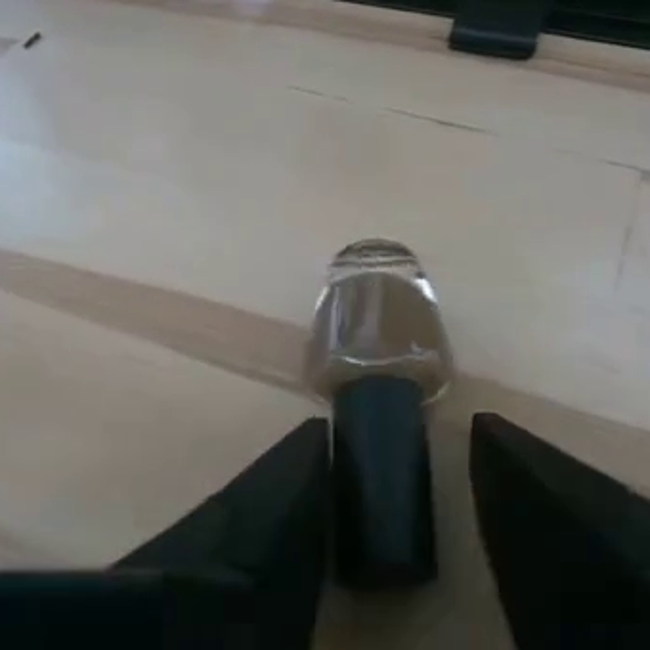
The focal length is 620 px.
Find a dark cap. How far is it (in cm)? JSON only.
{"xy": [381, 498], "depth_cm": 9.5}
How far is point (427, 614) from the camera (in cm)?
9.8
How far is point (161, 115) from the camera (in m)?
0.18
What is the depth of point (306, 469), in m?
0.08
